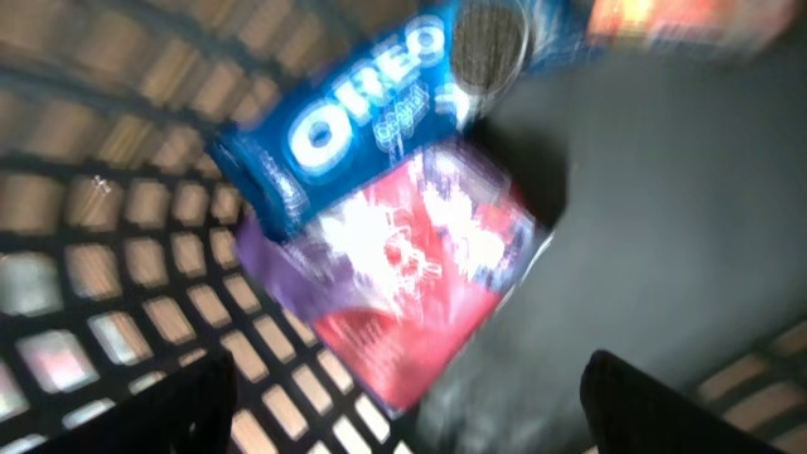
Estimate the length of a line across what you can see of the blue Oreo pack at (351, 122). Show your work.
True size ≈ 11.6 cm
Endpoints: (242, 192), (448, 62)
Size in the image = √((448 - 242)² + (192 - 62)²) = 244 px
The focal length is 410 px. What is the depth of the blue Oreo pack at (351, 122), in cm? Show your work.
Depth = focal length × true size / size in the image = 410 × 11.6 / 244 = 19.5 cm
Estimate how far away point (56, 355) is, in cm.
15.6
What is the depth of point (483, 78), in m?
0.19
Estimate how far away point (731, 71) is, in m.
0.19
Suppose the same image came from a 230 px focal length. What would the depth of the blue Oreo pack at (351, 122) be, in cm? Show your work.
Depth = focal length × true size / size in the image = 230 × 11.6 / 244 = 10.9 cm
